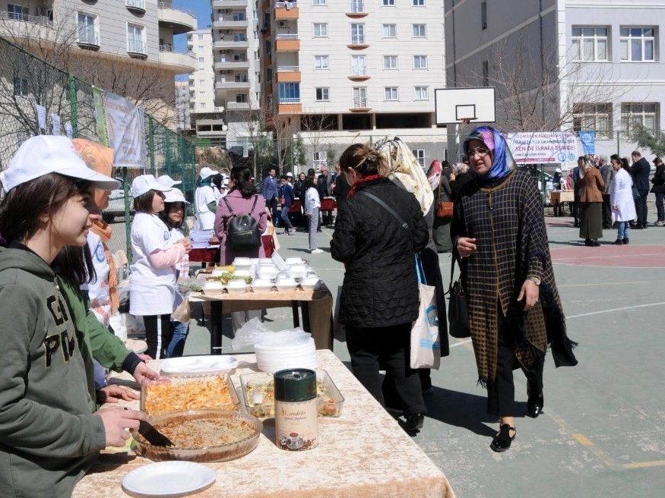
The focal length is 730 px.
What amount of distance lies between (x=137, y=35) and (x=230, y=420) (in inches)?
1973

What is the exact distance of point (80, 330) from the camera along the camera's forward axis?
238cm

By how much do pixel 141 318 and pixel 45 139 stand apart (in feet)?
17.1

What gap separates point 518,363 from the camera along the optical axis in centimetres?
495

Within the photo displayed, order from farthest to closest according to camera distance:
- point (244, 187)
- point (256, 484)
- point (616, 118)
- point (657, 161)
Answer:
point (616, 118)
point (657, 161)
point (244, 187)
point (256, 484)

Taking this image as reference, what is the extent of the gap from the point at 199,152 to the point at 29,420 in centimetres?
3801

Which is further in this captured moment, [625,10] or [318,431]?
[625,10]

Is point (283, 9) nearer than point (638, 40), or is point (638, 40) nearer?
point (638, 40)

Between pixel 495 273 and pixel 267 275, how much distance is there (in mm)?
2246

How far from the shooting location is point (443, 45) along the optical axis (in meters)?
69.0

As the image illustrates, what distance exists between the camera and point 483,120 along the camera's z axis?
2442 centimetres

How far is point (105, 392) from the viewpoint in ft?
9.37

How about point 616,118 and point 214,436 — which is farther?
point 616,118

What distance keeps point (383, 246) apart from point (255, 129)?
65.9 metres

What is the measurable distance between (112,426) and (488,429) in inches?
147

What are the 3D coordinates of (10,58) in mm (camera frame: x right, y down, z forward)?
(-4127, -2438, 9315)

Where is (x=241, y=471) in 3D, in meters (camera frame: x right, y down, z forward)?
(-0.28, 0.67, 2.21)

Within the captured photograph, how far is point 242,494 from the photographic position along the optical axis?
205 cm

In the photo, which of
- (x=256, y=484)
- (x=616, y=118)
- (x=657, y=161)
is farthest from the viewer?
(x=616, y=118)

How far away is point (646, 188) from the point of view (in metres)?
20.2

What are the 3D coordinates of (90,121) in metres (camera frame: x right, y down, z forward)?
(-3.34, -1.76, 10.07)

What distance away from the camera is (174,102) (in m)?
40.8

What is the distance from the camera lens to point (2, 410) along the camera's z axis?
6.05ft
